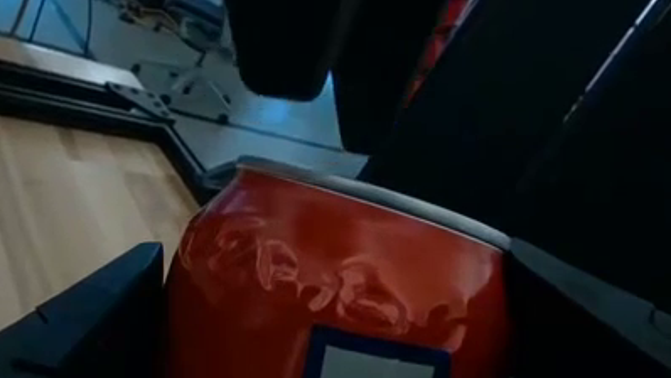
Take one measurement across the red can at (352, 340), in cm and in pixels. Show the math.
Physical size ≈ 5.5 cm
Edge pixels: (168, 311), (506, 365)
Apparent size = √((506 - 168)² + (365 - 311)²) = 342 px
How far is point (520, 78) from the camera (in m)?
1.31
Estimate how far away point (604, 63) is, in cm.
116.7
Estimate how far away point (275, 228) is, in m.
0.09
